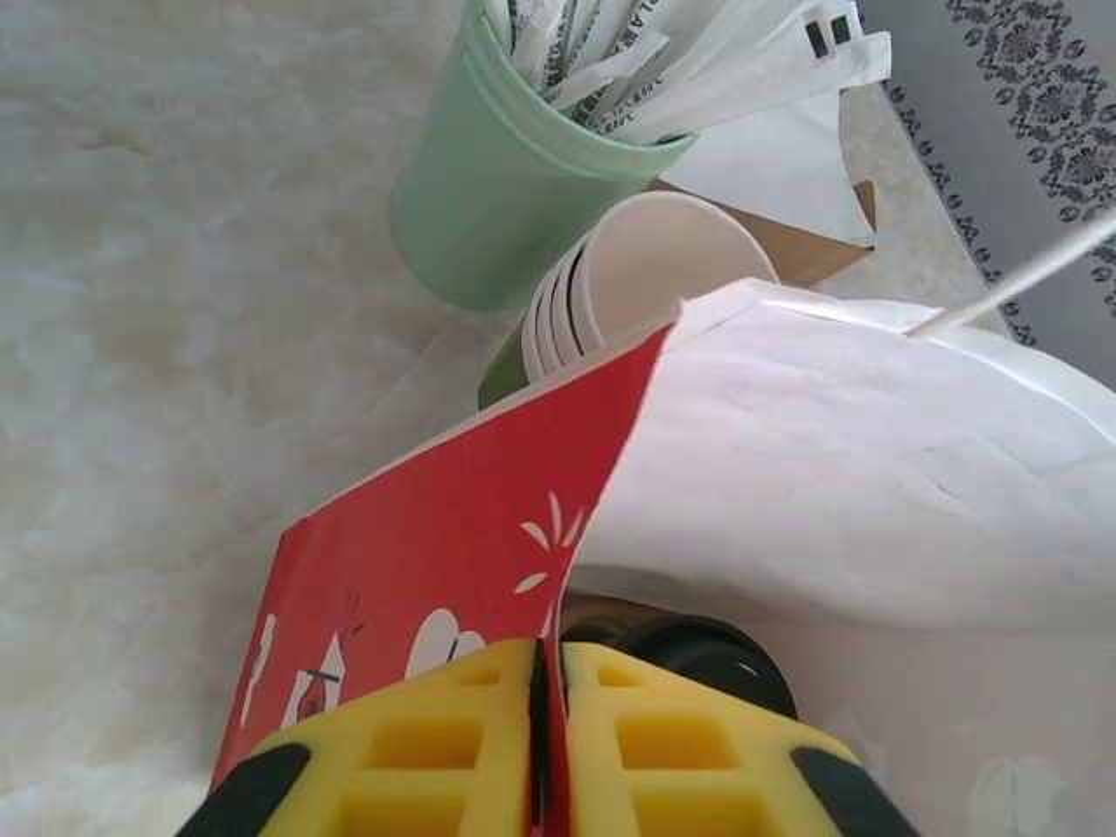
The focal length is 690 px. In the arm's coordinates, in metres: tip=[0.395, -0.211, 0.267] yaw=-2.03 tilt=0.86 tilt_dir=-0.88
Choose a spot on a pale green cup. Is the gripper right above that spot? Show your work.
Pale green cup: at (510, 182)
Going straight down, the gripper lands at: (312, 652)
Gap right in the image ≈ 0.043 m
Gap up in the image ≈ 0.184 m
Image right, in the arm's axes = (cos(yaw), sin(yaw)) = (cos(-2.03), sin(-2.03)) = (-0.443, -0.896)
Image up, in the arm's axes = (-sin(yaw), cos(yaw)) = (0.896, -0.443)
Move = gap right × image right + gap up × image up = 0.043 × (-0.443, -0.896) + 0.184 × (0.896, -0.443) = (0.146, -0.120) m
Target = tip + move = (0.395, -0.211) + (0.146, -0.120) = (0.541, -0.331) m
Length of the move = √(0.146² + (-0.120)²) = 0.189 m
Lined up (within 0.02 m)? 0.189 ≥ 0.02, so no
